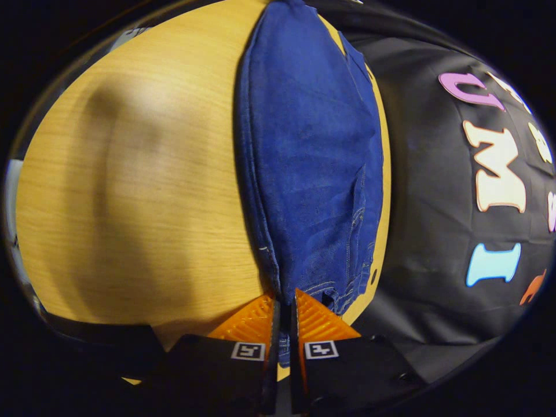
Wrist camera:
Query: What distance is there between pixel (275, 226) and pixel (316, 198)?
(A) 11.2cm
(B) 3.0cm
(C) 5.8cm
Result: (C) 5.8cm
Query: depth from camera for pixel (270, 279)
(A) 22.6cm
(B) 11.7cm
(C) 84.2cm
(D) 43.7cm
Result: (B) 11.7cm
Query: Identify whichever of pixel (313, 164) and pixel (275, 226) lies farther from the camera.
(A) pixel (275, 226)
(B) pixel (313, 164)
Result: (B) pixel (313, 164)
